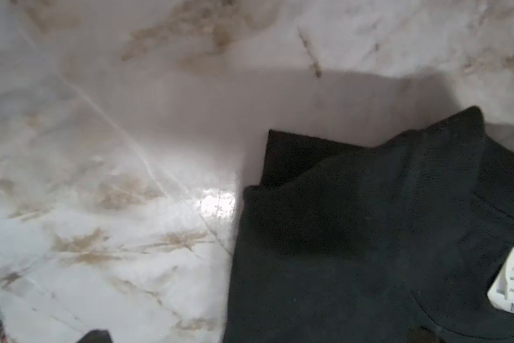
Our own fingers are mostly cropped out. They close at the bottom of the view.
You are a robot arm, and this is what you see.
Input: How distant is the black t-shirt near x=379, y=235 from the gripper fingertips? Reply in plain English.
Output: The gap from the gripper tips to the black t-shirt is around 2.2 in.
